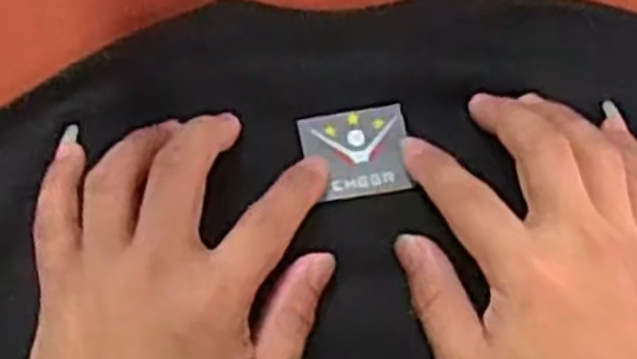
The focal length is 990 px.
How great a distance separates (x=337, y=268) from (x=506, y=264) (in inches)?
2.90

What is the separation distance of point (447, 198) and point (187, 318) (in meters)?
0.113

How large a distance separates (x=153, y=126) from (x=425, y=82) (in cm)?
12.0

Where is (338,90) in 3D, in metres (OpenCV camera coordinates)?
(0.009, -0.039, 0.431)

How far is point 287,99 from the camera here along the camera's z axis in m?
0.429

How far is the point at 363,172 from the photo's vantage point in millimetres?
423

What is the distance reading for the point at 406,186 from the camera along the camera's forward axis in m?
0.421

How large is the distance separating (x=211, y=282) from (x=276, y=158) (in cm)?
7.9

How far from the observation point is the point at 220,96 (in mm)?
423

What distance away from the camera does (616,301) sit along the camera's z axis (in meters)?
0.364

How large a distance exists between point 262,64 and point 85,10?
0.084 m

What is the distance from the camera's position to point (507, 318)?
1.203ft

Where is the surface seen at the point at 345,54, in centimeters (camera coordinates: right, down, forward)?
(1.2, -5.5, 43.1)

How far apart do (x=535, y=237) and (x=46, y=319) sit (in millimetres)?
189

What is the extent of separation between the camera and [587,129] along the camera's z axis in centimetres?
39.5

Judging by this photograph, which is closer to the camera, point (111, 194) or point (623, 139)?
point (111, 194)

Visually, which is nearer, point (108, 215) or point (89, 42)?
point (108, 215)

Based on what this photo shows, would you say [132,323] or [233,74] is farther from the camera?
[233,74]

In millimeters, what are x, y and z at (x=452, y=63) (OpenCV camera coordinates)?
(59, -51, 432)

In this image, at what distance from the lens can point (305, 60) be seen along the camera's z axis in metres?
0.429

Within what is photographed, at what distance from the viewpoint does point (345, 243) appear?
0.414m
